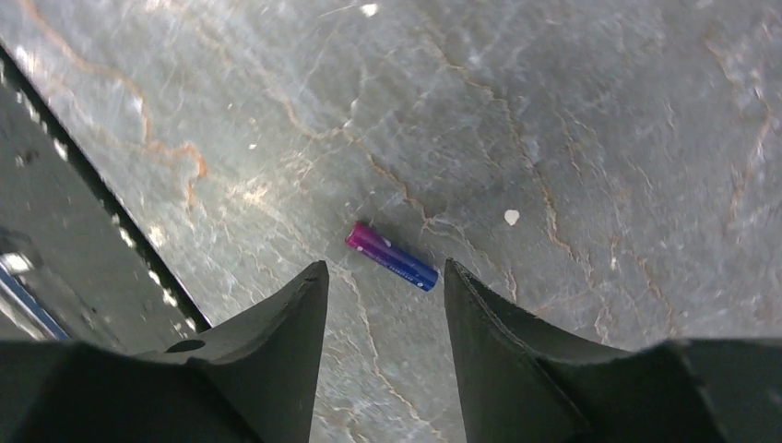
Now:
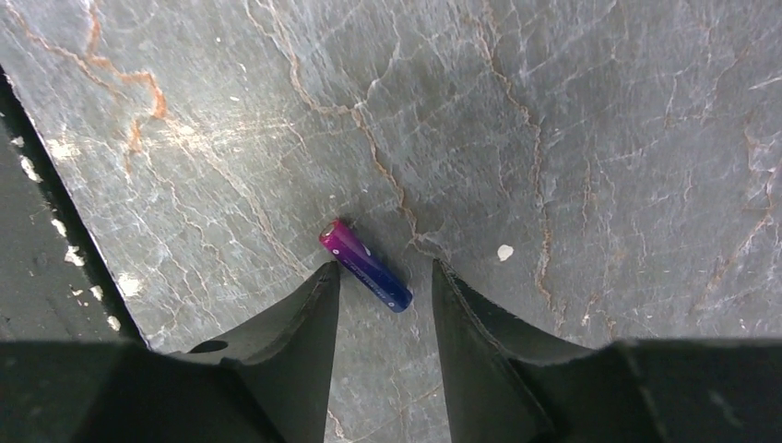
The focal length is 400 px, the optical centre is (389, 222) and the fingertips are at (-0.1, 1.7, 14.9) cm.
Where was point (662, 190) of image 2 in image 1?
[644, 123]
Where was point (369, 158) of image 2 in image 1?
[368, 164]
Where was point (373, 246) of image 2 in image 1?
[393, 238]
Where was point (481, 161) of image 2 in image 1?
[463, 142]
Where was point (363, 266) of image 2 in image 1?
[385, 256]
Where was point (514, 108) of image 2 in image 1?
[476, 90]
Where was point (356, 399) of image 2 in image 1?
[420, 380]
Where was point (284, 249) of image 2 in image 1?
[321, 257]
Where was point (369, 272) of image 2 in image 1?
[392, 261]
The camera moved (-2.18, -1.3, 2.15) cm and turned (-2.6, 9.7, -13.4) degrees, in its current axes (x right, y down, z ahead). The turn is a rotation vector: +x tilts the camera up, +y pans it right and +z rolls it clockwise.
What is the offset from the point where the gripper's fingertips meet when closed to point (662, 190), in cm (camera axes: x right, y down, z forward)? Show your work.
In image 1: (644, 123)
Lens distortion: small
Without the rotation = (644, 123) rotated by (2.6, -9.7, 13.4) degrees = (576, 163)
Parallax in x = 576 - 662 = -86 px
Pixels from centre = 576 - 389 = 187 px
Depth = (focal length * move right - pixels from centre * move ahead) / parallax = (400 * (-2.18) - 187 * 2.15) / (-86) = (-872 - 402.05) / (-86) = -1274.05 / (-86) = 14.8 cm
Right of the camera = (x - centre x) * depth / focal length = (662 - 389) * 14.8 / 400 = 10.1 cm
Down from the camera = (y - centre y) * depth / focal length = (190 - 222) * 14.8 / 400 = -1.2 cm
From the fingertips = (right, down, depth) - fingertips = (10.1, -1.2, 14.8) - (-0.1, 1.7, 14.9) = (10.2, -2.9, -0.1) cm
Is that point where the fingertips would close? no
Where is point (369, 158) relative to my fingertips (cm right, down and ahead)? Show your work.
In image 1: (368, 164)
Lens distortion: small
Without the rotation = (368, 164) rotated by (2.6, -9.7, 13.4) degrees = (316, 133)
Parallax in x = 316 - 369 = -53 px
Pixels from centre = 316 - 389 = -73 px
Depth = (focal length * move right - pixels from centre * move ahead) / parallax = (400 * (-2.18) - (-73) * 2.15) / (-53) = (-872 - (-156.95)) / (-53) = -715.05 / (-53) = 13.5 cm
Right of the camera = (x - centre x) * depth / focal length = (369 - 389) * 13.5 / 400 = -0.7 cm
Down from the camera = (y - centre y) * depth / focal length = (158 - 222) * 13.5 / 400 = -2.2 cm
From the fingertips = (right, down, depth) - fingertips = (-0.7, -2.2, 13.5) - (-0.1, 1.7, 14.9) = (-0.6, -3.9, -1.4) cm
Is that point where the fingertips would close? no
